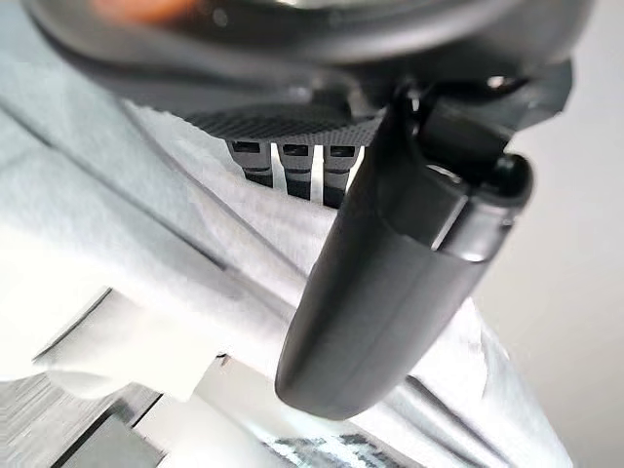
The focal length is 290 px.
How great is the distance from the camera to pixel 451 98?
53mm

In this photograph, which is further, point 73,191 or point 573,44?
point 73,191

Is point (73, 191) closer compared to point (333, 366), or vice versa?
point (333, 366)

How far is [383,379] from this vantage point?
3.17 inches

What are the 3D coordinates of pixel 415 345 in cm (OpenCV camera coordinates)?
(2.2, 2.5, 7.3)

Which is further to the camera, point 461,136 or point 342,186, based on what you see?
point 342,186

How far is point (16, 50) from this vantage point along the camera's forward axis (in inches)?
4.97

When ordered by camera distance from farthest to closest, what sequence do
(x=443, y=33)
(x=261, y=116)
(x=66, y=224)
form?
1. (x=66, y=224)
2. (x=261, y=116)
3. (x=443, y=33)

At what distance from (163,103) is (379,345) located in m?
0.075

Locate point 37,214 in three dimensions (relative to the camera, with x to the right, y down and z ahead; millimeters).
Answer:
(-117, -12, 118)

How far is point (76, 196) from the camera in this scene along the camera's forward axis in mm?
122

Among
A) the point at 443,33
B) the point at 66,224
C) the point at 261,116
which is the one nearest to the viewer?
the point at 443,33

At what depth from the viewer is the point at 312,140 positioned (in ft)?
0.294

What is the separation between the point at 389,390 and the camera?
0.085 metres

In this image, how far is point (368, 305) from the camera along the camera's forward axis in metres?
0.069

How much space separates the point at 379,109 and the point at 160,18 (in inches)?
1.65

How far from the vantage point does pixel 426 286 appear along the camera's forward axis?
63mm

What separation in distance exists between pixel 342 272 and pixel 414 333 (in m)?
0.023

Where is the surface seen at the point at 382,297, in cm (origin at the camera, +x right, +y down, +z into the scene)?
(1.3, 1.2, 6.7)

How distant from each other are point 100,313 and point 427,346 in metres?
1.042

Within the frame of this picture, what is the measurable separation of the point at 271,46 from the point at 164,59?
0.067ft

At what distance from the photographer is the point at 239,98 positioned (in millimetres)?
61
